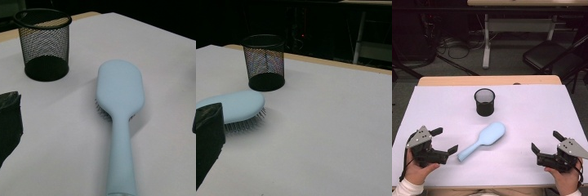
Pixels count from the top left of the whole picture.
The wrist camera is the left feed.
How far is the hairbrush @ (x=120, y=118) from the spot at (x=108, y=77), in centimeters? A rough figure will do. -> Around 8 centimeters.
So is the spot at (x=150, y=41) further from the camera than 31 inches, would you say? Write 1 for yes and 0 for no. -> 0
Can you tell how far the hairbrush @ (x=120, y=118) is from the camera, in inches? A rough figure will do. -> Around 9 inches.
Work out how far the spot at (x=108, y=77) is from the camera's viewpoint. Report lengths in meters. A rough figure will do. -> Around 0.27 meters.
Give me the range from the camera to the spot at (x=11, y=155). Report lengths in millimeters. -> Around 207 millimeters.
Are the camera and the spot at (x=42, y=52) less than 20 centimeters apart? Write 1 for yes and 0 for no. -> 0
